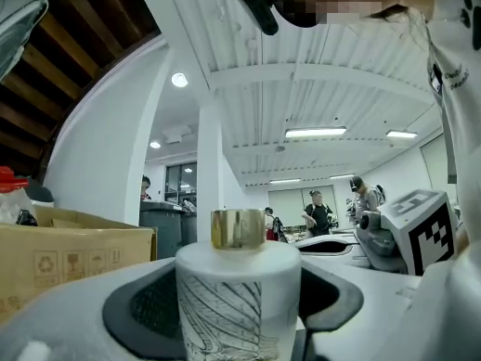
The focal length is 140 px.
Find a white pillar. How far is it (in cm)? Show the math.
Position in the image: (210, 190)
Edges: (198, 171), (222, 171)
Size in the image = 222 - 198 = 24 px
Physical size ~ 26.5 cm
Depth = focal length * physical size / size in the image = 140 * 26.5 / 24 = 154.6 cm
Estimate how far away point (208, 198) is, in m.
1.40
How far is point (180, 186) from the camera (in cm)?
659.6
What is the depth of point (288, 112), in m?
2.12
